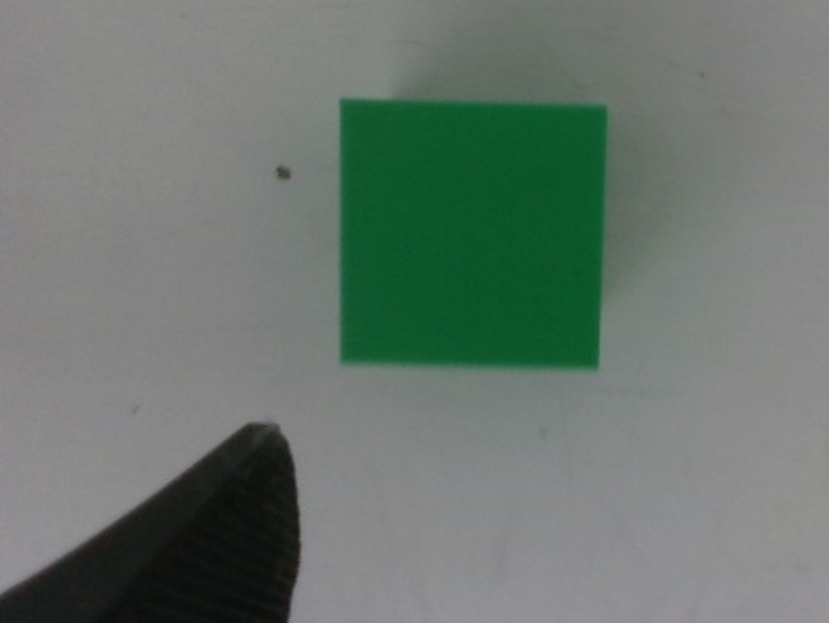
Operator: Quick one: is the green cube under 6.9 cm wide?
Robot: yes
